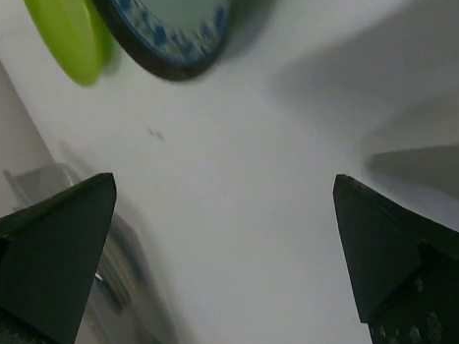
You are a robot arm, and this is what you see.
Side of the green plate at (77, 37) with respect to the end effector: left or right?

left

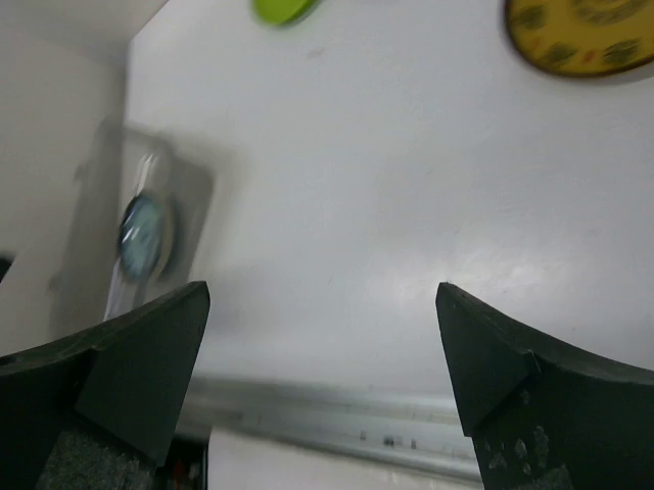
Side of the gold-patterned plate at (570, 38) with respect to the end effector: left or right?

right

